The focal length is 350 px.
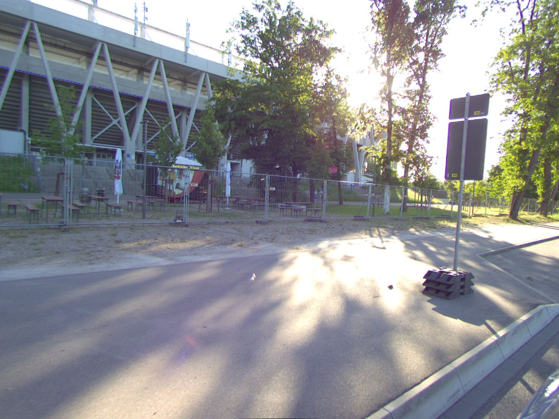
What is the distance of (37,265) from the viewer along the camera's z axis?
572cm

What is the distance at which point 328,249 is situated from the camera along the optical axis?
8.69 meters

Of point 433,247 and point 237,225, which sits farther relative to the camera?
point 237,225

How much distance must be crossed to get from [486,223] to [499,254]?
41.4ft

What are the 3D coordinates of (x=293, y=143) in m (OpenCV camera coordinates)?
(1.20, -5.44, 29.72)

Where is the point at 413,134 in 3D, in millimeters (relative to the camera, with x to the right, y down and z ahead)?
(12353, -6620, 31820)

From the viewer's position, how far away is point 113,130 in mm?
64937

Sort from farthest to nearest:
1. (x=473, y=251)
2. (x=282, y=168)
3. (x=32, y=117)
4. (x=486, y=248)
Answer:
(x=32, y=117), (x=282, y=168), (x=486, y=248), (x=473, y=251)

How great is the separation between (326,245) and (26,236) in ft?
24.2

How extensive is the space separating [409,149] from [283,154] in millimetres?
10010

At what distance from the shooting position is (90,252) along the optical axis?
6897mm

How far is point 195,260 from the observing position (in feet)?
22.1

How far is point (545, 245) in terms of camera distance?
1242cm

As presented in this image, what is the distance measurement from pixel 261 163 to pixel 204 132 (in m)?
12.5

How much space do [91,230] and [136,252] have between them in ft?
11.9

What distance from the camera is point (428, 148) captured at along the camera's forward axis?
30.1 meters

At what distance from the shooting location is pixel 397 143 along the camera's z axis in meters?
30.4

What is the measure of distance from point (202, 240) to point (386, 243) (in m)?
5.36

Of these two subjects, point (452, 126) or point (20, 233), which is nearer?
point (452, 126)

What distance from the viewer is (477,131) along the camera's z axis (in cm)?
521

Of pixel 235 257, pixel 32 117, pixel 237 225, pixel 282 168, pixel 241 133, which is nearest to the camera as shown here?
pixel 235 257

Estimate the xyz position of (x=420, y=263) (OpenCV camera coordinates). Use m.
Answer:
(3.09, 1.14, 7.59)
